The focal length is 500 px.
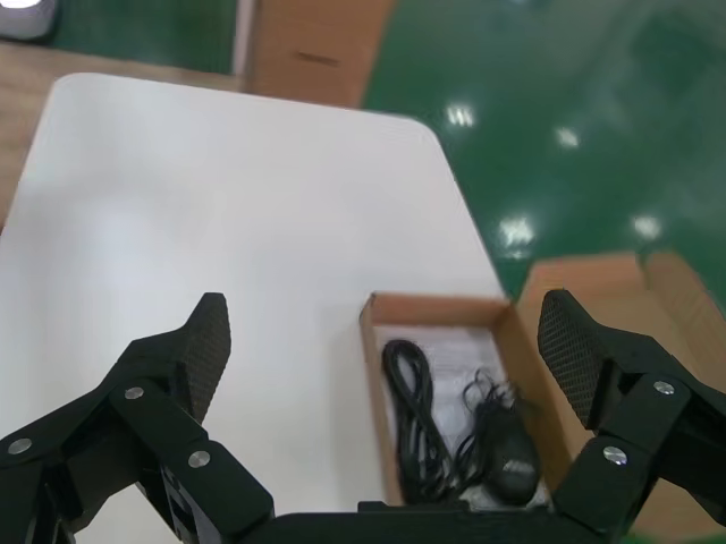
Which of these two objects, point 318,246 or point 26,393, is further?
point 318,246

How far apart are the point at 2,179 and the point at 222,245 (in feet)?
3.238

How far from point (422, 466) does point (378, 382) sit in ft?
0.274

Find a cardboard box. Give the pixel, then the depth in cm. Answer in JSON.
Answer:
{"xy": [315, 47], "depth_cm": 110.2}

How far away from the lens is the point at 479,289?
1.871 ft

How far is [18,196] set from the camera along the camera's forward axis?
1.673ft

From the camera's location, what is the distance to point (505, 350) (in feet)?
1.754

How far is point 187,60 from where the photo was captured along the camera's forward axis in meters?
1.755

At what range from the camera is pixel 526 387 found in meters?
0.500

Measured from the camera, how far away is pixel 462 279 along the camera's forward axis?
57.4cm

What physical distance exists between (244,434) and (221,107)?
0.445 metres

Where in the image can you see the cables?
(408, 401)

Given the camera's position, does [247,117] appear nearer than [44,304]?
No

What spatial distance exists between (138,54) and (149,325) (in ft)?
5.279

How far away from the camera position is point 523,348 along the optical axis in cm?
50.9

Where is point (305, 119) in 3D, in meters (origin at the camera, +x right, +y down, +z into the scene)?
(-0.080, -0.212, 0.689)

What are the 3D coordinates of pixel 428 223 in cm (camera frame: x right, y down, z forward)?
(8.1, -6.0, 62.2)

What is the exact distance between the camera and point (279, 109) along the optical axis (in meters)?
0.690
